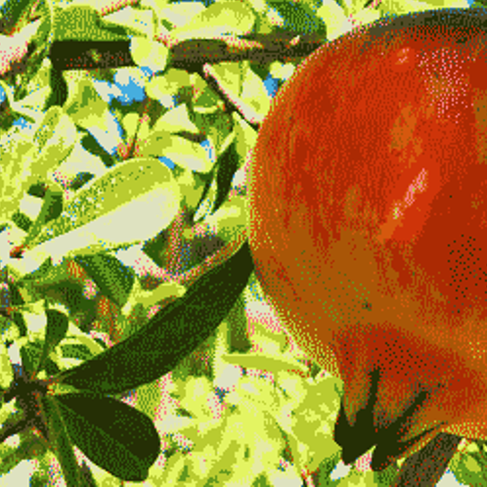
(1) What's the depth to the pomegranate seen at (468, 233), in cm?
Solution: Looks like 18.6 centimetres.
